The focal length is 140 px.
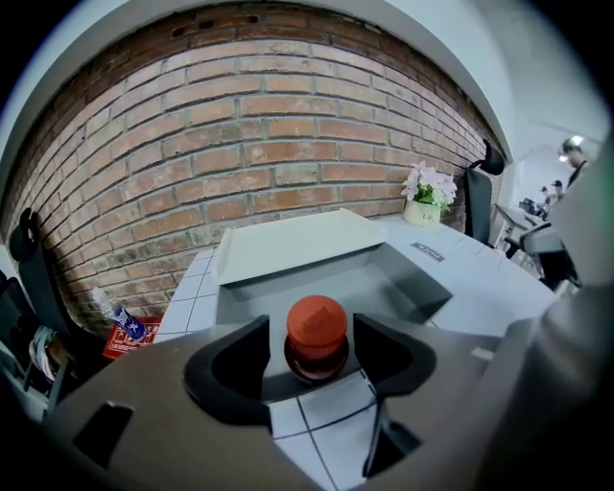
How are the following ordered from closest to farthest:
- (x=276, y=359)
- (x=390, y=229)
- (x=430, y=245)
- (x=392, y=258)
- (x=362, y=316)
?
1. (x=362, y=316)
2. (x=276, y=359)
3. (x=392, y=258)
4. (x=430, y=245)
5. (x=390, y=229)

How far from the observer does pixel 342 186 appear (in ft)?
1.293

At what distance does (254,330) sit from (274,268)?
99 mm

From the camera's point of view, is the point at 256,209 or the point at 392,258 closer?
the point at 392,258

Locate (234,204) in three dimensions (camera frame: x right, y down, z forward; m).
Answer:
(-0.182, -0.098, 0.327)

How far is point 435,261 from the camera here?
25.4cm

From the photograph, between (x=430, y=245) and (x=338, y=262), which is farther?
(x=430, y=245)

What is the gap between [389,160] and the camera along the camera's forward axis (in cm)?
39.9

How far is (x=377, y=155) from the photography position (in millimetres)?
380

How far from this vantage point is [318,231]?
22.6 centimetres

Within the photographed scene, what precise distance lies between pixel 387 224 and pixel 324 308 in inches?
17.51

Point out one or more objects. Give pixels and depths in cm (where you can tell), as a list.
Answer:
- box (418, 286): 16.1 cm
- red cap (317, 321): 6.4 cm
- small bottle (318, 358)

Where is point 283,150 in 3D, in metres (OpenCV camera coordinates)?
(-0.060, -0.225, 0.306)

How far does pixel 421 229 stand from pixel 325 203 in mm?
316

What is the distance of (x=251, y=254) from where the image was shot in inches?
6.98

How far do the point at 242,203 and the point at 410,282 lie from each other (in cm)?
37.6

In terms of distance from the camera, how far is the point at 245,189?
320 mm

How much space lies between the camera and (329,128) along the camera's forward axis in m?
0.309
